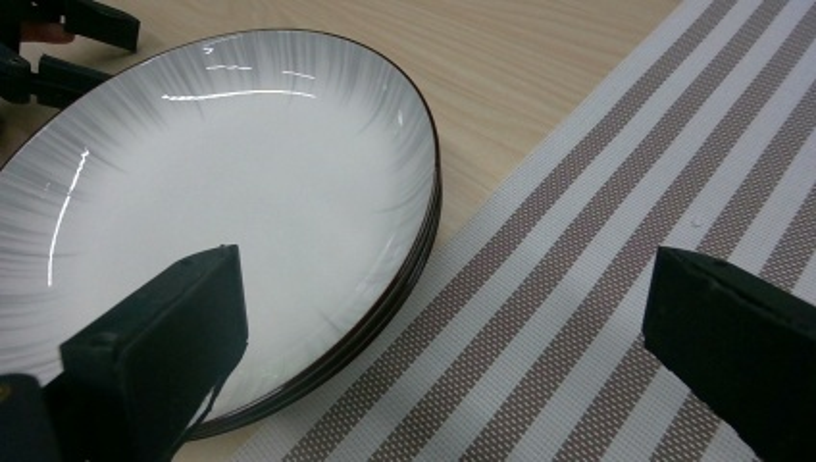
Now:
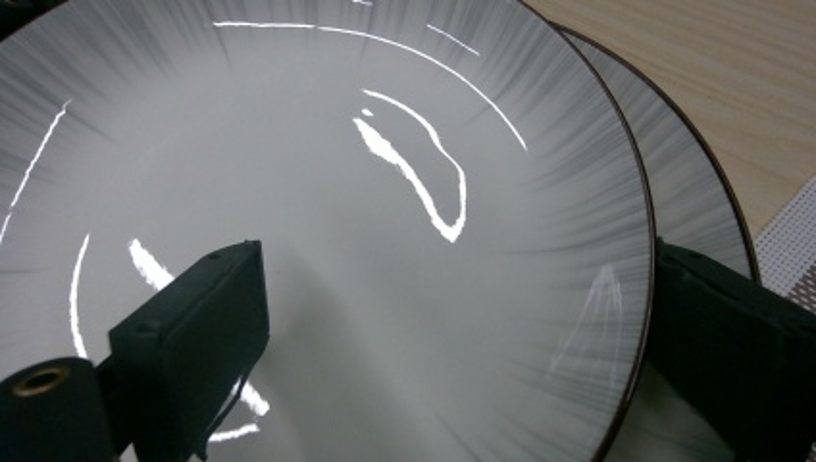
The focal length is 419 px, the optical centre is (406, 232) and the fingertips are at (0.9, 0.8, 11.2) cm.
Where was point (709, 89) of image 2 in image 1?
[484, 99]
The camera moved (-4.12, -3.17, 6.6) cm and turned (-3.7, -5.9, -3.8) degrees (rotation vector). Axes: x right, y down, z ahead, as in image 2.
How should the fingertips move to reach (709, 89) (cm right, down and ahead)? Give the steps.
Match in image 1: (484, 99)
Lens distortion: small
Corrected for the turn = (484, 99) rotated by (3.7, 5.9, 3.8) degrees = (542, 72)
Disparity in x = 542 - 709 = -167 px
Pixels from centre = 542 - 406 = 136 px
Depth = (focal length * move right - pixels from centre * move ahead) / disparity = (419 * (-4.12) - 136 * 6.6) / (-167) = (-1726.28 - 897.6) / (-167) = -2623.88 / (-167) = 15.7 cm
Right of the camera ≈ 11.5 cm
Down from the camera ≈ -5.4 cm
Offset = (right, down, depth) - fingertips = (11.5, -5.4, 15.7) - (0.9, 0.8, 11.2) = (10.6, -6.2, 4.5) cm
Would the fingertips close on that exact spot? no
